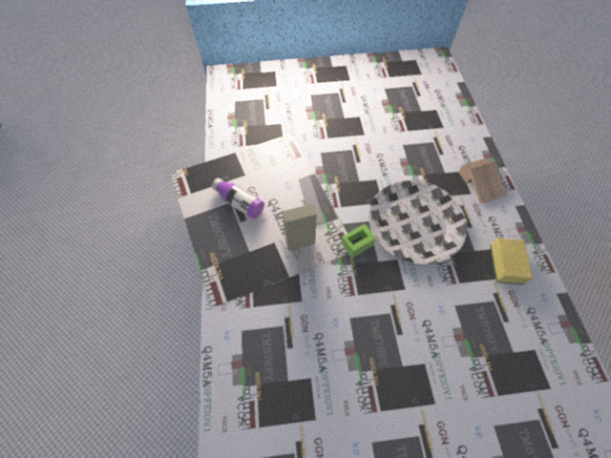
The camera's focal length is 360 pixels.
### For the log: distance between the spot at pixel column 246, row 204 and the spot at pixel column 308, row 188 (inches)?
6.4 in

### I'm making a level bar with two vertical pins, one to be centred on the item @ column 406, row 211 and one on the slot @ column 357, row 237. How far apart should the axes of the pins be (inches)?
6.0 in

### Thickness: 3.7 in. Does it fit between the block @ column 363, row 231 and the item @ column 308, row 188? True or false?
false

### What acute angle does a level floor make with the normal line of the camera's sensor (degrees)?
61 deg

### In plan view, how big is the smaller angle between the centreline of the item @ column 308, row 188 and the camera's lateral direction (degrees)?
76 deg

